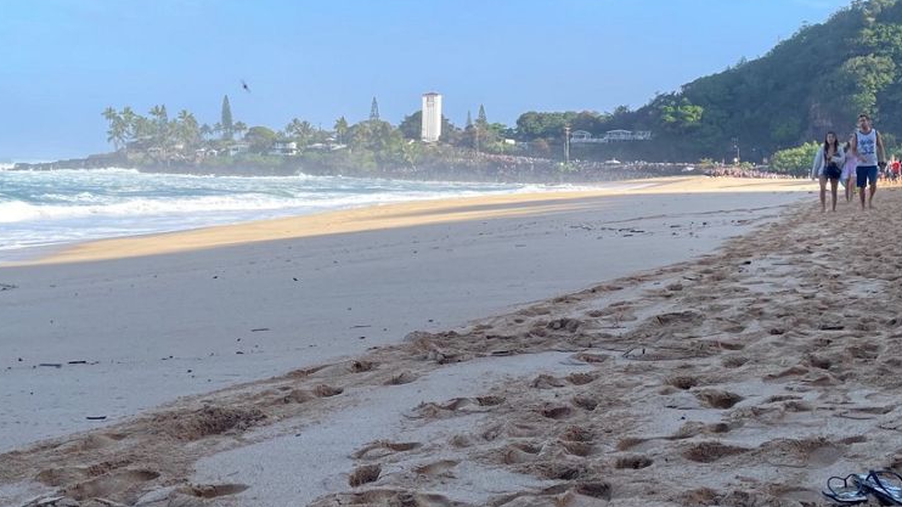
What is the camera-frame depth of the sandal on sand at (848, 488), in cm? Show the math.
Edges: (822, 493), (865, 488)
True size across the view ≈ 12.1 cm
Size in pixels = √((865 - 822)² + (493 - 488)²) = 43 px
Focal length ≈ 950 px
Depth = focal length × true size / size in pixels = 950 × 12.1 / 43 = 267.3 cm
